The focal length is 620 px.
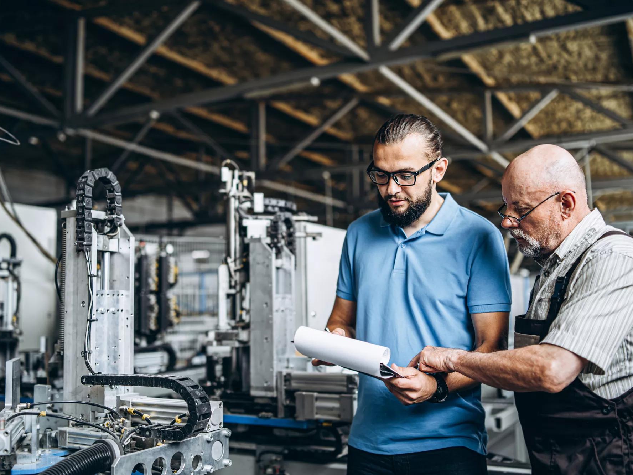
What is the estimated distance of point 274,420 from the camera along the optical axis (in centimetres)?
337

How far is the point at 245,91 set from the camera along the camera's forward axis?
5.86m

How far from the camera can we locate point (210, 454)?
6.50ft

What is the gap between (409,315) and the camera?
193 cm

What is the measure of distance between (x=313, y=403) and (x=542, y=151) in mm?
1942

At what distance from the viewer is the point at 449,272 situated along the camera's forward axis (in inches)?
74.5

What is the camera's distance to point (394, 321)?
1.93m

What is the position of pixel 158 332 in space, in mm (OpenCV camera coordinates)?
(-1378, 828, 5418)

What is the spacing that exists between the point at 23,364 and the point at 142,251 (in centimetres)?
133

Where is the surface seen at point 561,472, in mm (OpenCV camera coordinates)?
(616, 590, 1580)

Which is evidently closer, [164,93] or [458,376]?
[458,376]

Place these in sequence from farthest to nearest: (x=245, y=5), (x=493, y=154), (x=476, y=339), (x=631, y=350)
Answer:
(x=493, y=154), (x=245, y=5), (x=476, y=339), (x=631, y=350)

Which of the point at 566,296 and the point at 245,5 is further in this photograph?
the point at 245,5

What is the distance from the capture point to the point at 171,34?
20.4 feet

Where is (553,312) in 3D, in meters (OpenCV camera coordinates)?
(0.62, 0.20, 1.64)

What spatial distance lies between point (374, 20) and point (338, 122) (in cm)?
460

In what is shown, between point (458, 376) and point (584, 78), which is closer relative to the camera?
point (458, 376)

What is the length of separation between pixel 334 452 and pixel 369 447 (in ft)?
4.85

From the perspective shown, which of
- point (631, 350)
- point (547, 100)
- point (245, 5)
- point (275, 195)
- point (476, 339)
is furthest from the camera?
point (275, 195)

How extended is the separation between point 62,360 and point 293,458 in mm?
1399

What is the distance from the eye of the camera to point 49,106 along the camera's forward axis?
20.3 feet

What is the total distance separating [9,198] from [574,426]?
3.96 m

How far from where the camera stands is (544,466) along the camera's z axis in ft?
5.36
